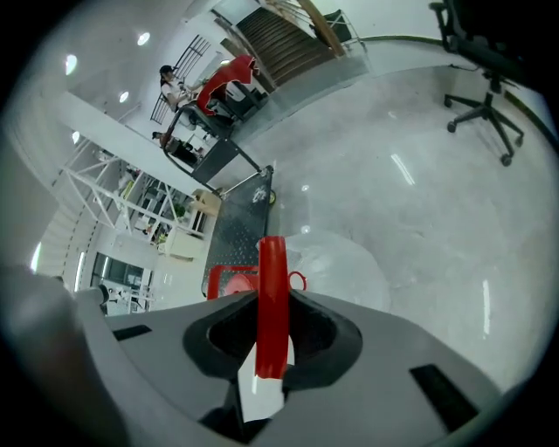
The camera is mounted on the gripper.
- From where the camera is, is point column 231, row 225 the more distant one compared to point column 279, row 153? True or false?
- False
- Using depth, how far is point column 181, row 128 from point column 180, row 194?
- 613.5 cm
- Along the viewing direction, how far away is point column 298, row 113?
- 79.9 cm
